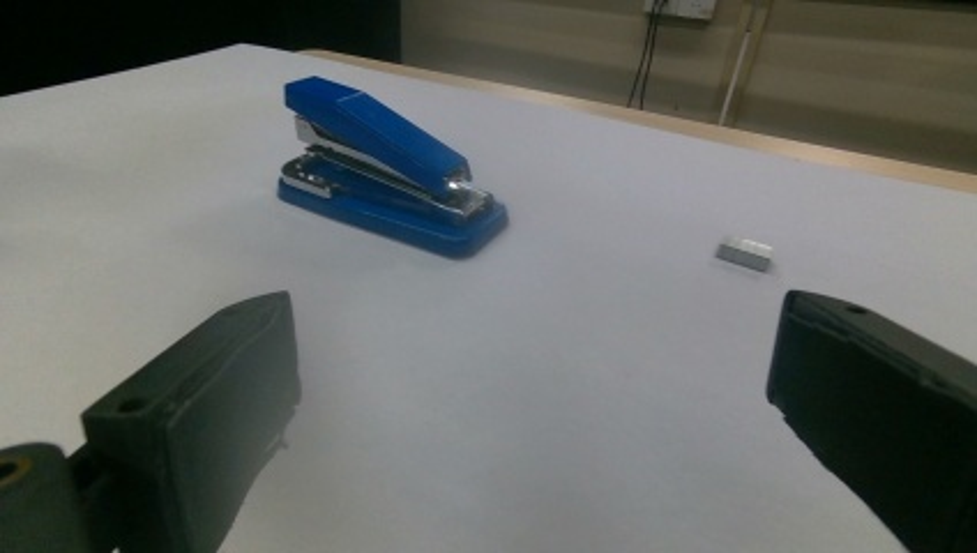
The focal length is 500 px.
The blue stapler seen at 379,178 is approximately 5.8 cm in width.
